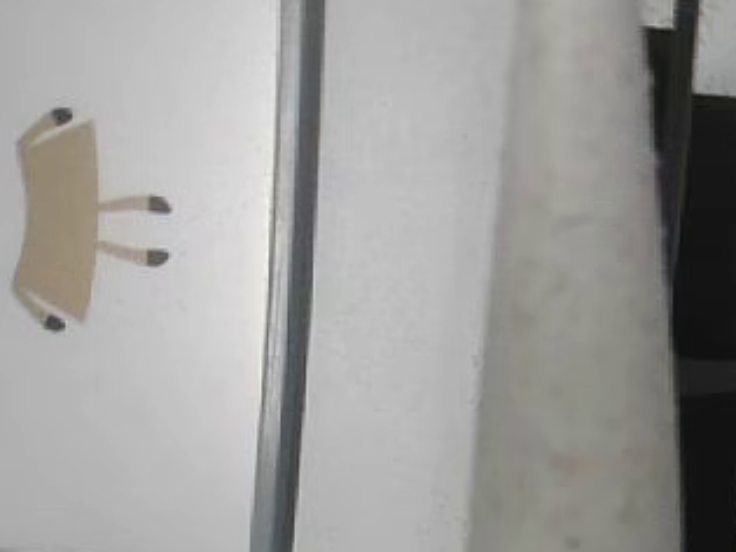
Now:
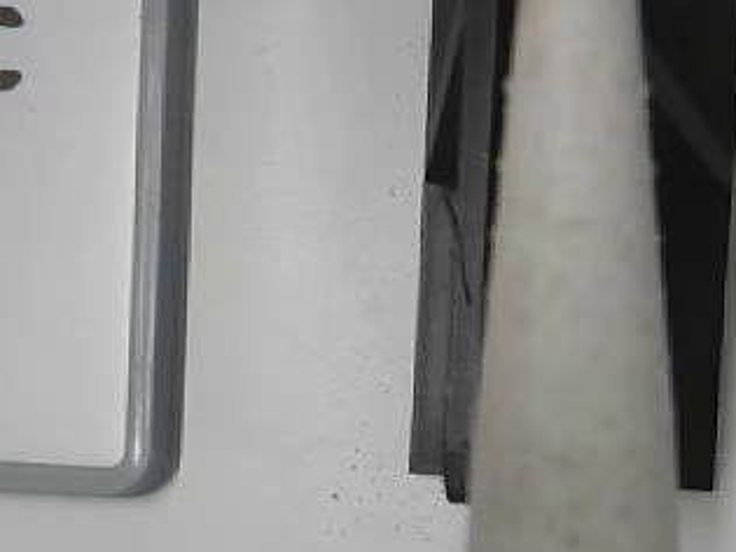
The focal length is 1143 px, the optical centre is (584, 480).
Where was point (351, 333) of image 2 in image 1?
[435, 476]
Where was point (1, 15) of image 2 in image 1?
[152, 203]
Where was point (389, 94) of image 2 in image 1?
[473, 283]
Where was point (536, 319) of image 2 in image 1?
moved
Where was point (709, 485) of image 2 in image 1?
out of view
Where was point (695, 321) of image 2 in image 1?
[718, 487]
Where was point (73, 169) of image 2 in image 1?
[211, 334]
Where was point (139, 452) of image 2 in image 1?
out of view
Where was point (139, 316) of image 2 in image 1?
[262, 457]
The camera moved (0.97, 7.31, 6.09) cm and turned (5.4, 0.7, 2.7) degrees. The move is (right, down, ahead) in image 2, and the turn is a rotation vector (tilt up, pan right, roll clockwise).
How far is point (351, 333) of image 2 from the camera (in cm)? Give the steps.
Match in image 1: (435, 476)
Lens distortion: small
Without the rotation = (435, 476) rotated by (-5.4, -0.7, -2.7) degrees = (423, 591)
Shift in y = 591 - 333 = 258 px
Pixels from centre = 591 - 480 = 111 px
Depth = (focal length · move down - pixels from centre · move ahead) / shift = (1143 · 7.31 - 111 · 6.09) / 258 = (8355.33 - 675.99) / 258 = 7679.34 / 258 = 29.8 cm
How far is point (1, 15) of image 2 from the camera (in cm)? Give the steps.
Match in image 1: (152, 203)
Lens distortion: small
Without the rotation = (152, 203) rotated by (-5.4, -0.7, -2.7) degrees = (134, 334)
Shift in y = 334 - 15 = 319 px
Pixels from centre = 334 - 480 = -146 px
Depth = (focal length · move down - pixels from centre · move ahead) / shift = (1143 · 7.31 - (-146) · 6.09) / 319 = (8355.33 - (-889.14)) / 319 = 9244.47 / 319 = 29.0 cm
